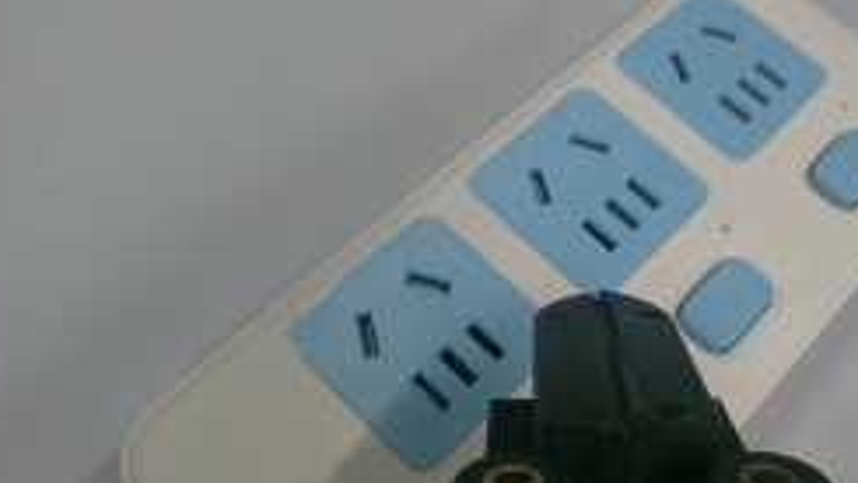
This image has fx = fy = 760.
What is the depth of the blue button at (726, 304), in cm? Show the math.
Actual size ≈ 1.2 cm
Edges: (701, 279), (750, 328)
Size in pixels = √((750 - 701)² + (328 - 279)²) = 69 px
Depth = focal length × actual size / size in pixels = 760 × 1.2 / 69 = 13.2 cm
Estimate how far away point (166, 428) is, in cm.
11.9
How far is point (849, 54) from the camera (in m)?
0.163
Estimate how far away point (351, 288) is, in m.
0.131
